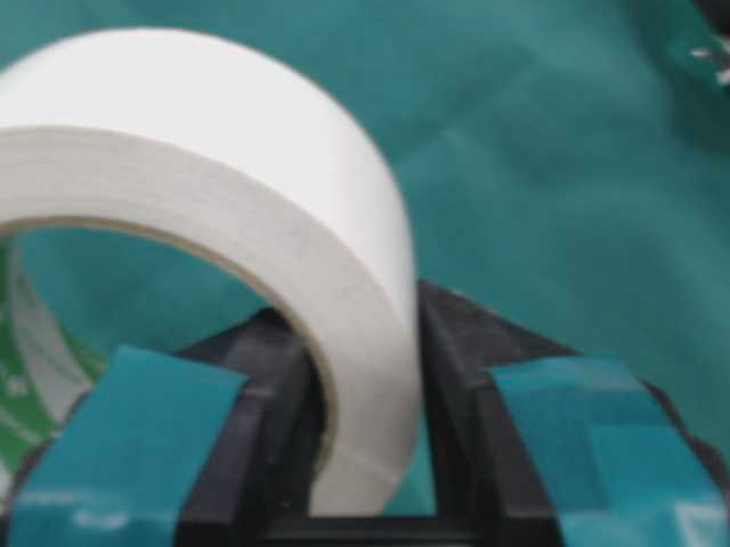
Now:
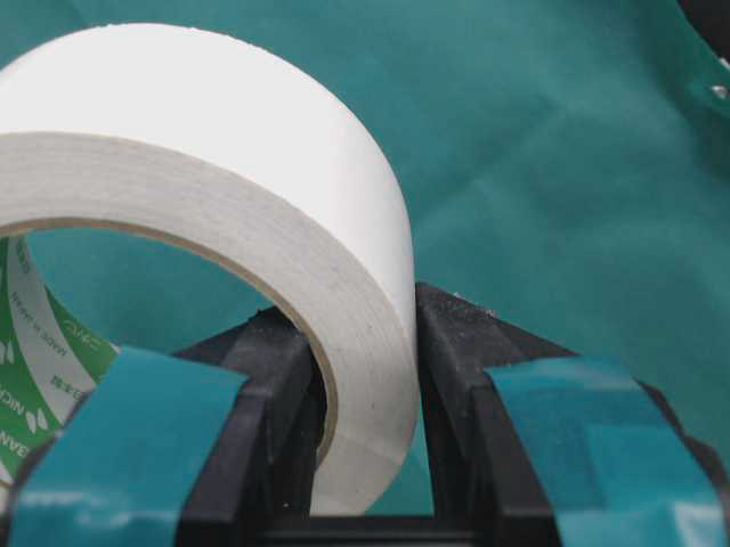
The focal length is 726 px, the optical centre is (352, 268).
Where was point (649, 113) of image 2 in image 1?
[628, 75]
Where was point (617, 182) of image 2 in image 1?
[591, 145]
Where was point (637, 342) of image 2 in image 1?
[599, 308]
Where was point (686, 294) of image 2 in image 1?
[651, 262]
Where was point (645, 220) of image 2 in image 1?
[616, 185]
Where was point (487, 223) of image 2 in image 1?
[457, 180]
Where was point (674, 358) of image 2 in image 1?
[636, 326]
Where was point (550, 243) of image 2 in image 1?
[519, 203]
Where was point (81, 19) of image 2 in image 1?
out of view
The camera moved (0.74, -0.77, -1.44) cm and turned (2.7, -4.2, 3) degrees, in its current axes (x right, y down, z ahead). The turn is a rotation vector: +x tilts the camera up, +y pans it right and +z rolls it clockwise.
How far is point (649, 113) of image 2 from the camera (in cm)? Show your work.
Same point in image 1: (628, 75)
Lens distortion: small
Without the rotation = (628, 75) rotated by (-2.7, 4.2, -3) degrees = (677, 90)
Shift in x = 677 - 649 = 28 px
Pixels from centre = 677 - 352 = 325 px
Depth = (focal length × move right - pixels from centre × move ahead) / shift = (726 × 0.74 - 325 × (-1.44)) / 28 = (537.24 - (-468)) / 28 = 1005.24 / 28 = 35.9 cm
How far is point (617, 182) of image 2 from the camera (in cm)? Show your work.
Same point in image 1: (591, 145)
Lens distortion: small
Without the rotation = (591, 145) rotated by (-2.7, 4.2, -3) degrees = (643, 163)
Shift in x = 643 - 617 = 26 px
Pixels from centre = 643 - 352 = 291 px
Depth = (focal length × move right - pixels from centre × move ahead) / shift = (726 × 0.74 - 291 × (-1.44)) / 26 = (537.24 - (-419.04)) / 26 = 956.28 / 26 = 36.8 cm
